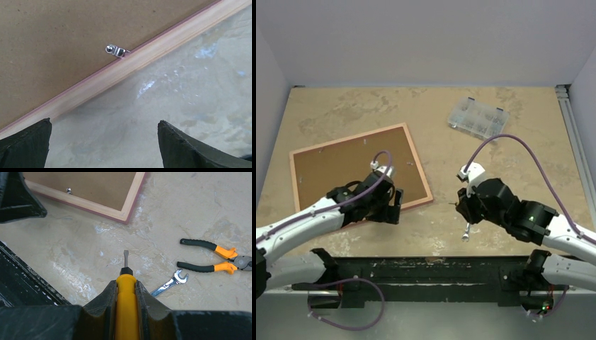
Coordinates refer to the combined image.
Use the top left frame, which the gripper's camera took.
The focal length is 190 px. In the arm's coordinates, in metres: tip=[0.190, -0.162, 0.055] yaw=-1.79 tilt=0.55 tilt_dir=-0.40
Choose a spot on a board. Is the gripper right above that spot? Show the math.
Board: pixel (12, 37)
Where the gripper would land: (101, 105)
Gap right in the picture: about -0.068 m
Gap up in the picture: about 0.064 m
Picture right, in the arm's axes = (cos(yaw), sin(yaw)) = (cos(-1.79), sin(-1.79)) = (-0.217, -0.976)
Picture up, in the arm's axes = (-sin(yaw), cos(yaw)) = (0.976, -0.217)
Move = gap right * picture right + gap up * picture up = -0.068 * (-0.217, -0.976) + 0.064 * (0.976, -0.217) = (0.077, 0.052) m
Goal = tip + move = (0.190, -0.162) + (0.077, 0.052) = (0.267, -0.110) m
Length of the move = sqrt(0.077^2 + 0.052^2) = 0.093 m
Lined up (within 0.02 m)? 0.093 >= 0.02, so no
